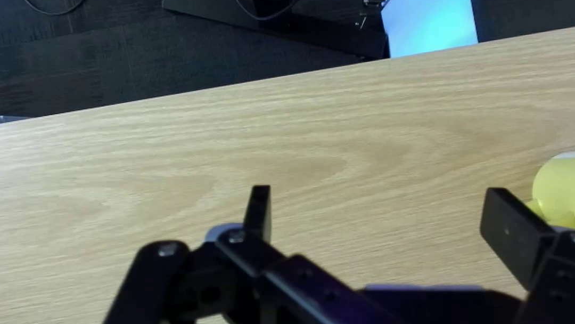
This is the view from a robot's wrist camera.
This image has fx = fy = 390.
> The cup near (568, 188) from point (266, 223), distance?
[1] 29.0 cm [2] 55.9 cm
[1] 29.0 cm
> Point (426, 155) to point (465, 88), how far?
[1] 22.5 cm [2] 15.7 cm [3] 7.6 cm [4] 10.9 cm
[3] 7.6 cm
> Estimate the distance that separates point (186, 277) and point (73, 0).
[1] 186.9 cm [2] 130.7 cm
[2] 130.7 cm
> I want to know how far point (73, 0) is from the camera.
[1] 115.6 cm [2] 238.7 cm
[1] 115.6 cm
> need distance point (153, 196) to point (443, 247)
[1] 28.9 cm [2] 61.1 cm
[1] 28.9 cm
> Is the cup near (568, 188) nearer to the camera than point (153, 196), or the other way round?
[1] the cup near (568, 188) [2] point (153, 196)
[1] the cup near (568, 188)
> how much behind point (266, 223) is point (426, 155)
[1] 156.1 cm [2] 24.7 cm [3] 84.4 cm [4] 45.7 cm
[2] 24.7 cm
